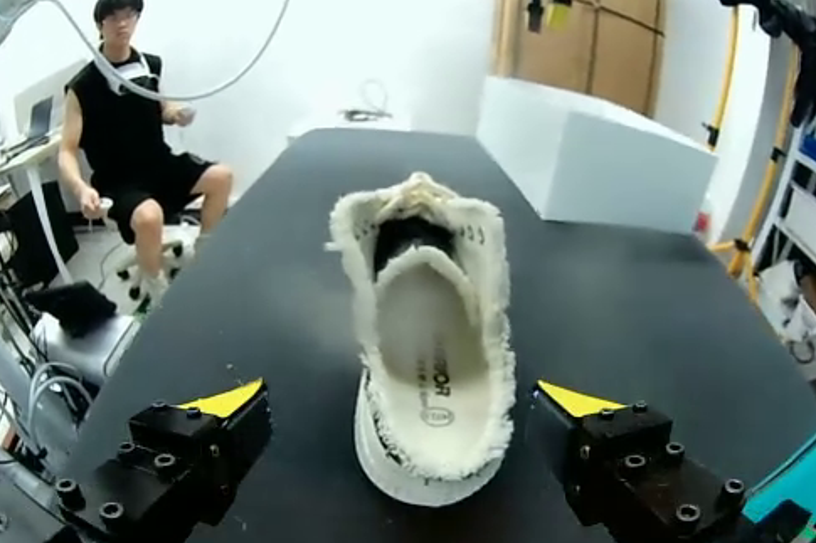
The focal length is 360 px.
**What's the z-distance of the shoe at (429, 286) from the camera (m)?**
around 0.199 m

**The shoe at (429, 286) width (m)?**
around 0.071 m

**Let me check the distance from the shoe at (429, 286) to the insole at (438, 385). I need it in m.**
around 0.055 m

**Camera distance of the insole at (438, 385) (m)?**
around 0.186 m

